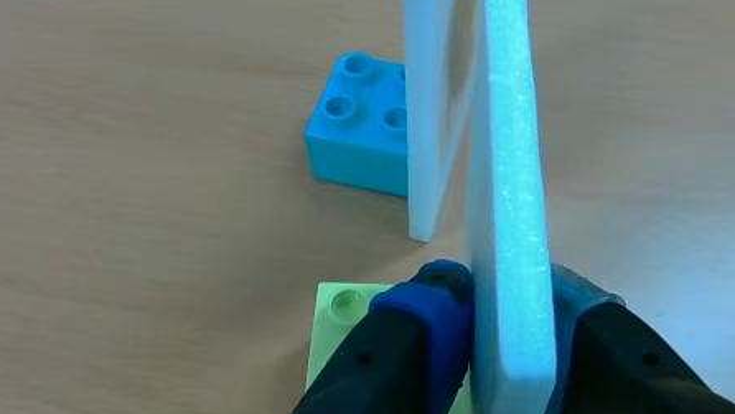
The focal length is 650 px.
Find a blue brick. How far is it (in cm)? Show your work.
Position in the image: (358, 127)
Edge pixels: (356, 53), (356, 187)
Apparent span = 187 − 53 = 134 px
Actual span ≈ 3.6 cm
Distance = focal length × actual span / apparent span = 650 × 3.6 / 134 = 17.5 cm
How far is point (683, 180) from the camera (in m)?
0.188
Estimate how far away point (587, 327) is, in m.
0.118
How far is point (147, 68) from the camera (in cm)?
19.6
